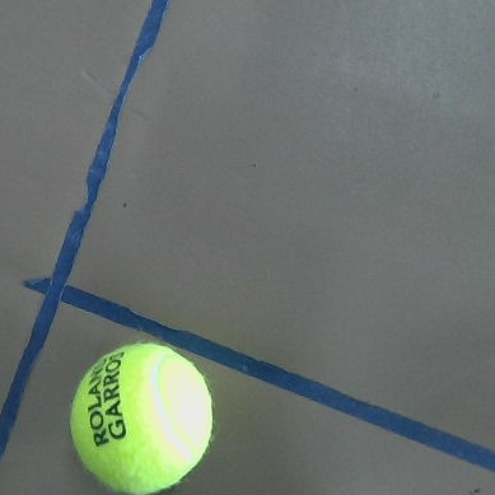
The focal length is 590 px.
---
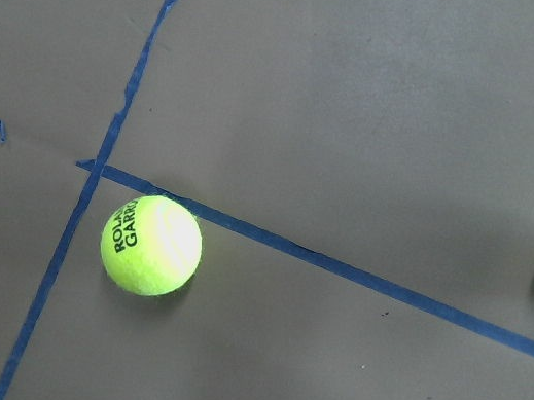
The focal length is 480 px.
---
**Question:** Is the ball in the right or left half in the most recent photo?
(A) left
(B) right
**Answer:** A

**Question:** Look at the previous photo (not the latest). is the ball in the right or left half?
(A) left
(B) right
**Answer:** A

